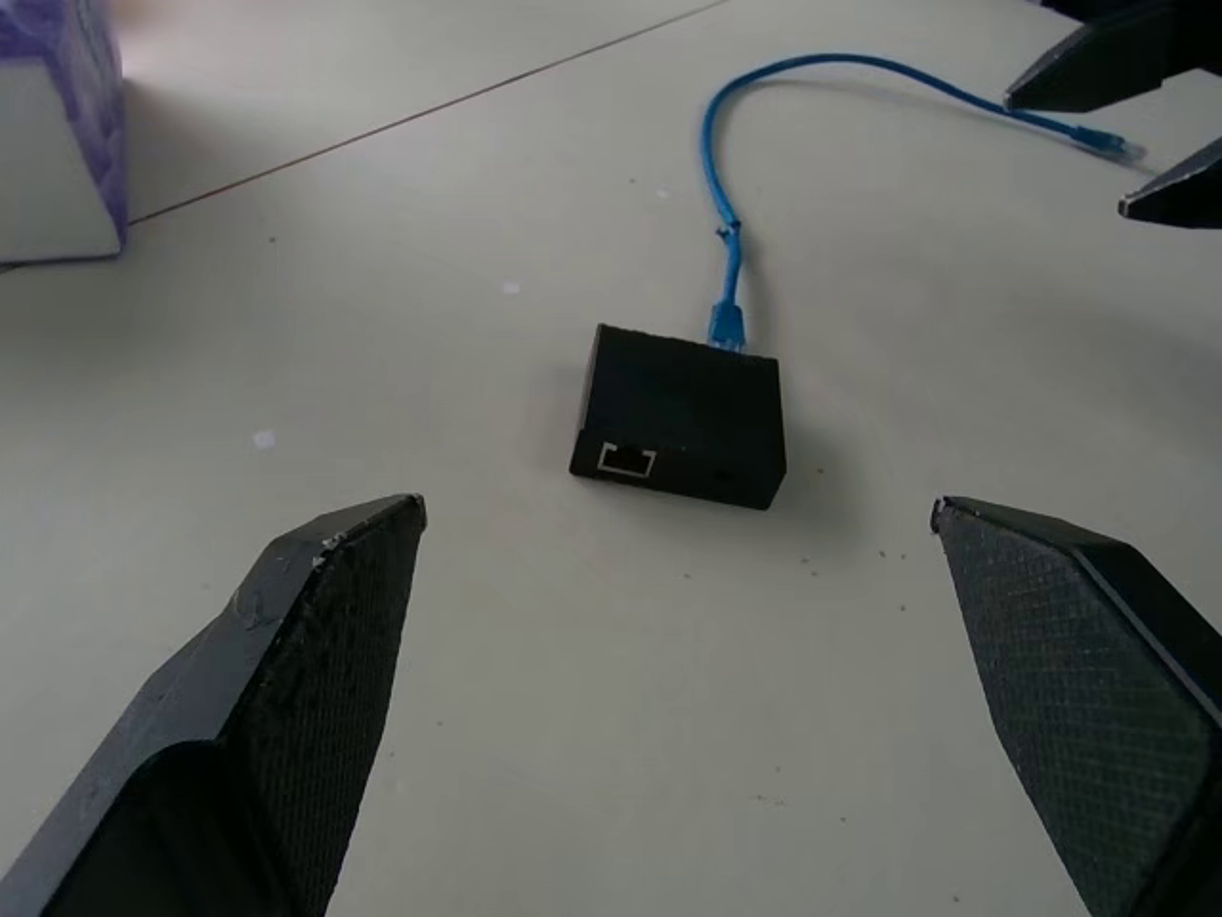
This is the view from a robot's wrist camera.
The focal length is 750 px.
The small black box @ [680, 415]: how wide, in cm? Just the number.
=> 5.7
